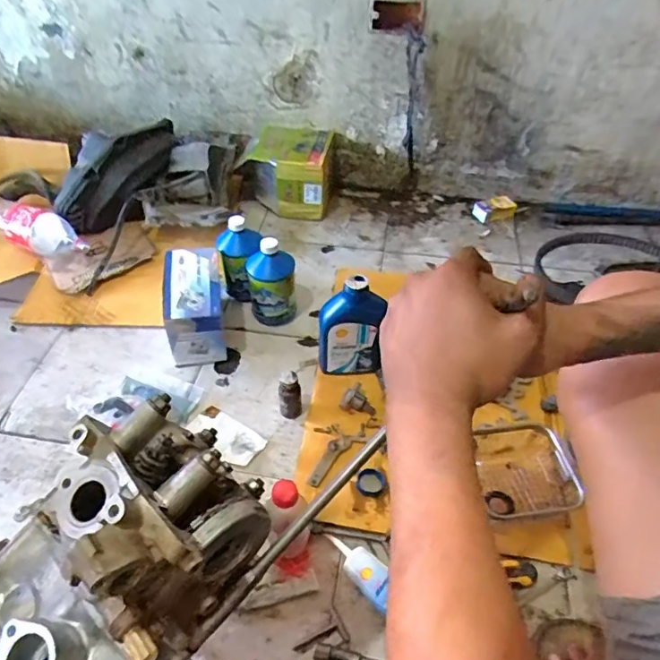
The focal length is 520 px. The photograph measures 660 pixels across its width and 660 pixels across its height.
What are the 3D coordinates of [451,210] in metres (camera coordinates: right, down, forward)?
(0.312, -0.305, 1.371)

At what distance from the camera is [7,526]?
72.9 cm

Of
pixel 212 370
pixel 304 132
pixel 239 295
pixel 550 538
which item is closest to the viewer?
pixel 550 538

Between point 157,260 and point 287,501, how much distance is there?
75.8 cm

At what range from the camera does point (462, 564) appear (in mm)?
248

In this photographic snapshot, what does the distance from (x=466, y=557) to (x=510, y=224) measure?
123.1cm

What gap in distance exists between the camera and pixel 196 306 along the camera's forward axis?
0.872m

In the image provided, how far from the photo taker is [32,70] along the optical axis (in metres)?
1.321

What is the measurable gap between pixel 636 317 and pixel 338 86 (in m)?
1.038

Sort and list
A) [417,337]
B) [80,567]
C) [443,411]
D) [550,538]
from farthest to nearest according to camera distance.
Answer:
[550,538] → [417,337] → [443,411] → [80,567]

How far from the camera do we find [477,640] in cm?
22.7

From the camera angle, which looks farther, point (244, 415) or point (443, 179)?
point (443, 179)

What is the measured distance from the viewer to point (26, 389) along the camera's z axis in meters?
0.900

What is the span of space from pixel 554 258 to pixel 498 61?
1.473ft

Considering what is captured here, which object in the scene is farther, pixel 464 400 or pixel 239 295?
pixel 239 295

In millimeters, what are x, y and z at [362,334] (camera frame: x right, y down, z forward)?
(52, 8, 850)

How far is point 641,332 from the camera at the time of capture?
14.13 inches

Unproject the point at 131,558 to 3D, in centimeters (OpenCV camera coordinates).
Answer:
(-10.3, 11.8, 25.5)

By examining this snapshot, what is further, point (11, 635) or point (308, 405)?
point (308, 405)

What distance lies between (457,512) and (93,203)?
3.816ft

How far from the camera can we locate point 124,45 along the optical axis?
1.237 meters

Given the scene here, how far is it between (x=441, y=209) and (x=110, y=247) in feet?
2.697

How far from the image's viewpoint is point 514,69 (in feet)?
3.926
